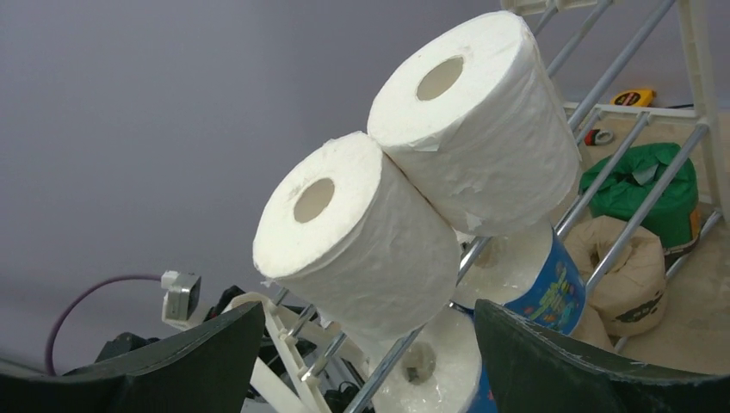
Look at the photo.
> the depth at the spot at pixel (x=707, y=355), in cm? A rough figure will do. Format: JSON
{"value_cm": 42}
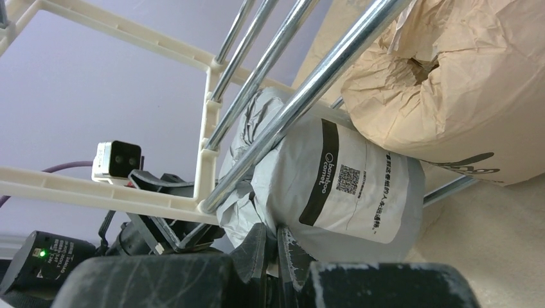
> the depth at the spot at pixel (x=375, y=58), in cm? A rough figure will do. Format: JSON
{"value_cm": 15}
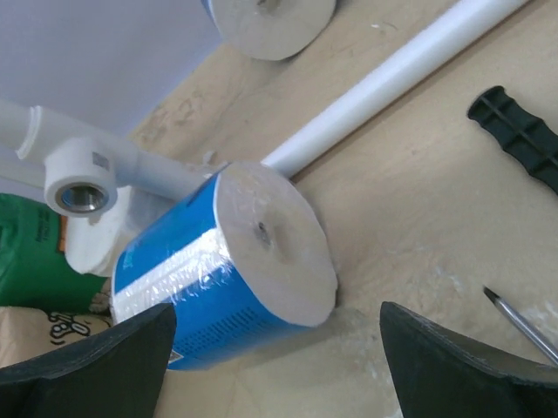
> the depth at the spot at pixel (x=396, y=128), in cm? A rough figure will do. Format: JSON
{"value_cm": 26}
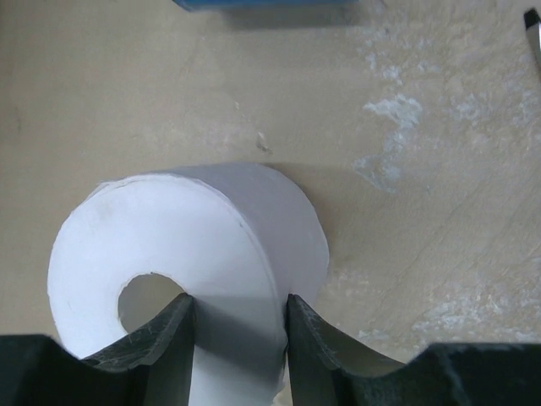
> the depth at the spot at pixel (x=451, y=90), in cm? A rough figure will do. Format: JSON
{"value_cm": 22}
